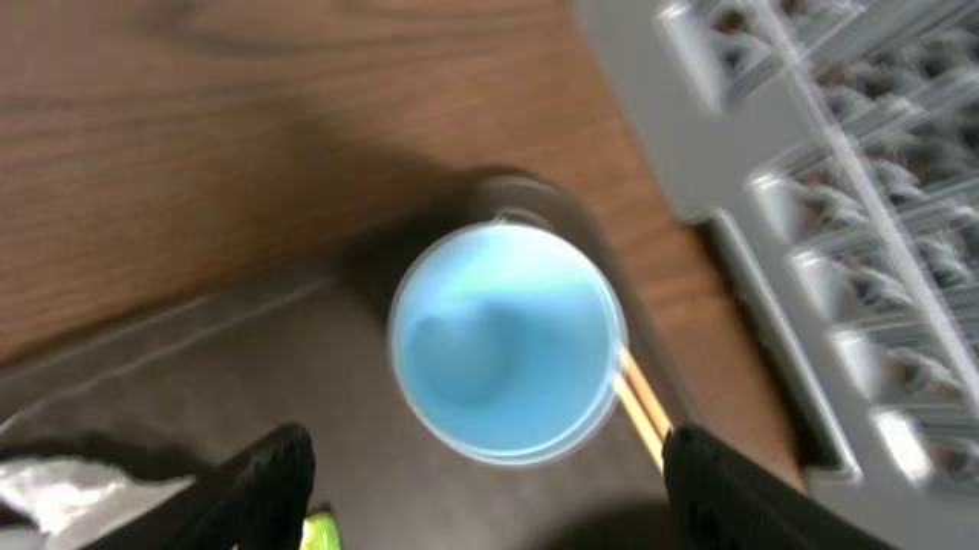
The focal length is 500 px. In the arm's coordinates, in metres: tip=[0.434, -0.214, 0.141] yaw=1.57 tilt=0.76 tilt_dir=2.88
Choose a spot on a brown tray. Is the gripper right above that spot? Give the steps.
Brown tray: at (155, 397)
Where the gripper would land: (444, 437)
Gap right in the picture ≈ -0.109 m
Gap up in the picture ≈ 0.011 m
Picture right, in the arm's axes = (cos(yaw), sin(yaw)) = (cos(1.57), sin(1.57)) = (0.001, 1.000)
Picture up, in the arm's axes = (-sin(yaw), cos(yaw)) = (-1.000, 0.001)
Move = gap right × picture right + gap up × picture up = -0.109 × (0.001, 1.000) + 0.011 × (-1.000, 0.001) = (-0.011, -0.109) m
New position = tip + move = (0.434, -0.214) + (-0.011, -0.109) = (0.423, -0.323) m
Length of the move = √((-0.011)² + (-0.109)²) = 0.110 m
Lined up (within 0.02 m)? 0.110 ≥ 0.02, so no
